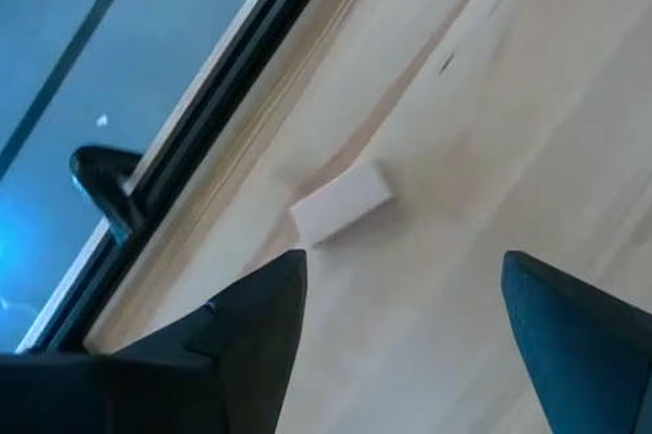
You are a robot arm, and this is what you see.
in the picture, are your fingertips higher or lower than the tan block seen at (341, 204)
lower
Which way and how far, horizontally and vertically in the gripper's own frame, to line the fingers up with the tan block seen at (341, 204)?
left: 30mm, then down: 39mm
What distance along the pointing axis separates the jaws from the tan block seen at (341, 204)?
149mm
